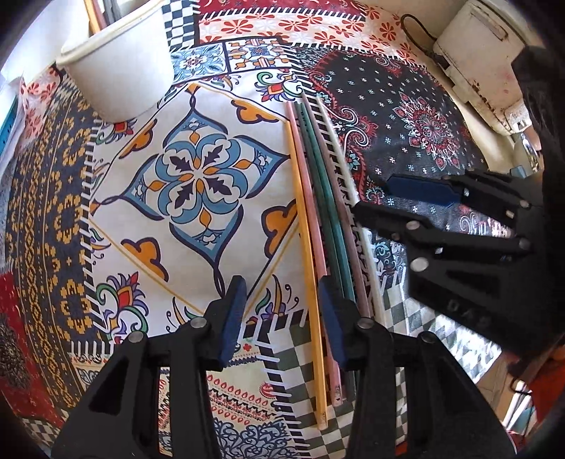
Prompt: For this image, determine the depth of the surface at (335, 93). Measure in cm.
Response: About 17.0 centimetres.

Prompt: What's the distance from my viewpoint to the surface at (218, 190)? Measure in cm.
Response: It's about 13.5 centimetres away.

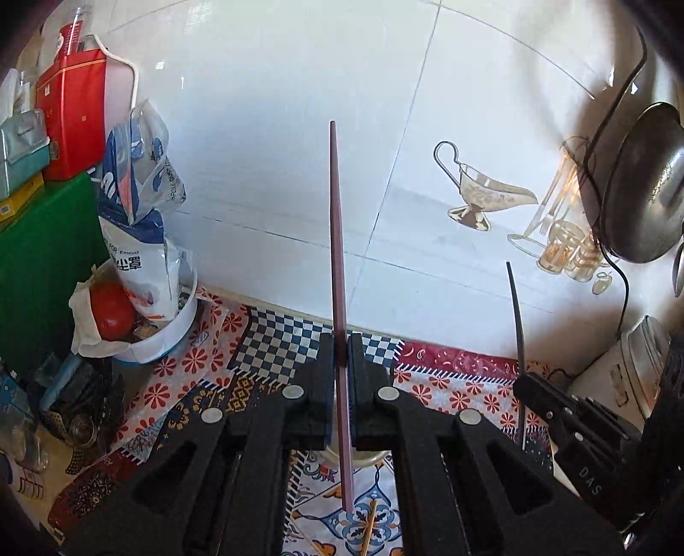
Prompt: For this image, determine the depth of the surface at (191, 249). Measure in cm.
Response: About 34.8 centimetres.

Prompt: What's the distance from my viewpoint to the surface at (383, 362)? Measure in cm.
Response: It's about 39.8 centimetres away.

